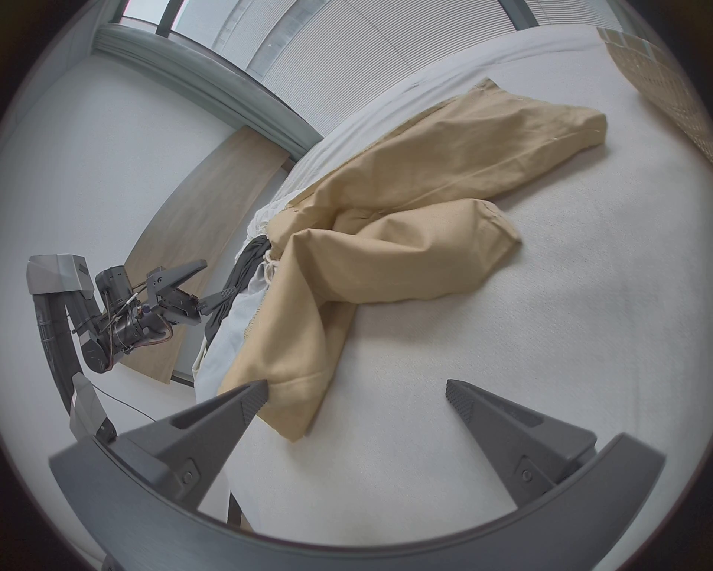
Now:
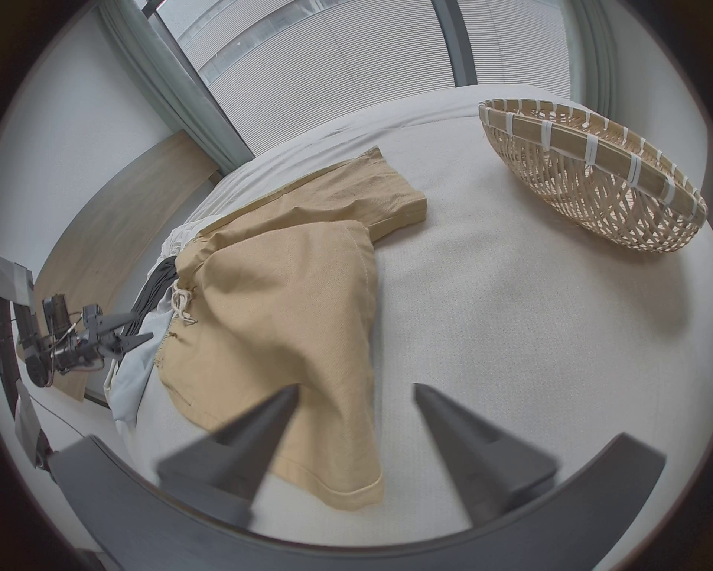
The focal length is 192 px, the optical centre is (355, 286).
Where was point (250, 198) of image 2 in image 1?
[337, 164]
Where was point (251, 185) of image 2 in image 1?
[334, 154]
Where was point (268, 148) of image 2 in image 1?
[336, 125]
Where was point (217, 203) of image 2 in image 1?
[298, 182]
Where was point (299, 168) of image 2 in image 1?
[389, 121]
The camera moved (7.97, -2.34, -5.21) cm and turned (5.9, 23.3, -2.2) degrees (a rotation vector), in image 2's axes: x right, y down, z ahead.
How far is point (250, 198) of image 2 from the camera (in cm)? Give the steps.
Same point in image 1: (337, 164)
Lens distortion: too large to triangulate
Depth by eye ≈ 45.1 cm
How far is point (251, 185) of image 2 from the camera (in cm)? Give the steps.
Same point in image 1: (334, 154)
Lens distortion: too large to triangulate
Depth by eye ≈ 52.0 cm
